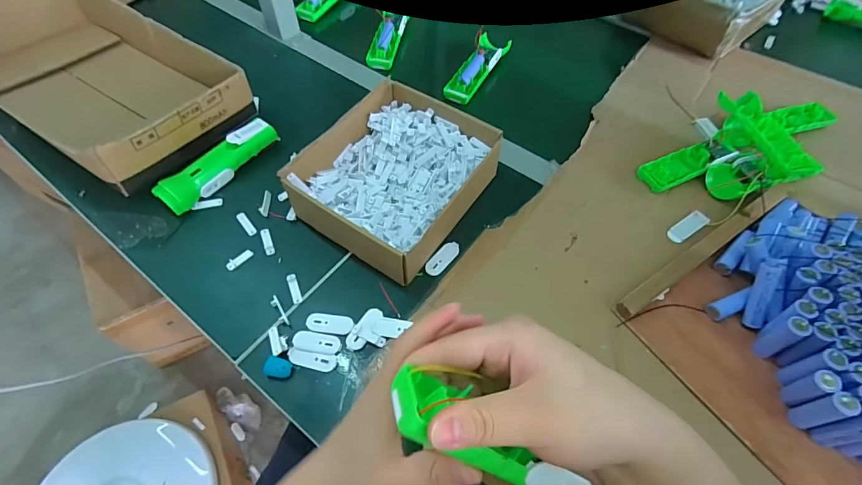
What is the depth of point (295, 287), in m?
0.464
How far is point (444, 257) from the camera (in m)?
0.487
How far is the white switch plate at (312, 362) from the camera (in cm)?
42.5
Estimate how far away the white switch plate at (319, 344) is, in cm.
43.3
